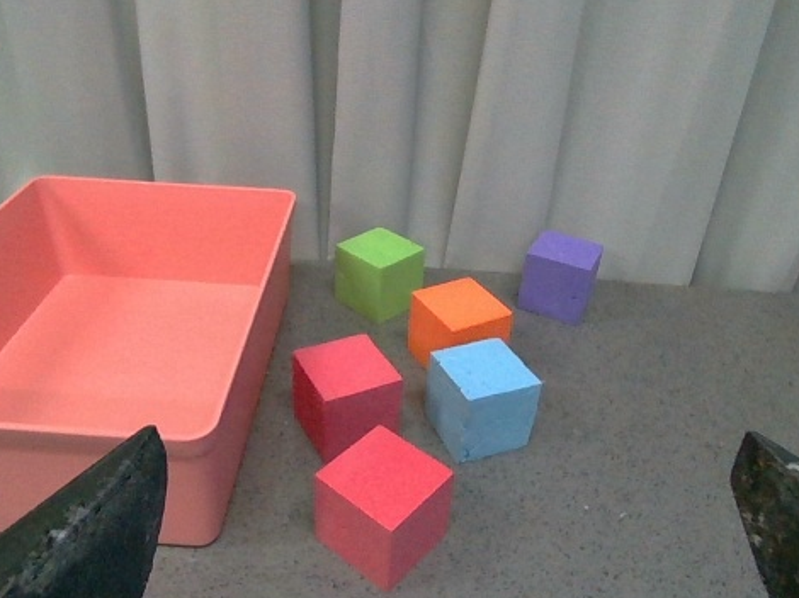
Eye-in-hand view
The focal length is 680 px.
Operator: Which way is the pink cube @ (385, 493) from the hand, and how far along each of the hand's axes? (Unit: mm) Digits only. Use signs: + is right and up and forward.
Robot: -8, -206, 208
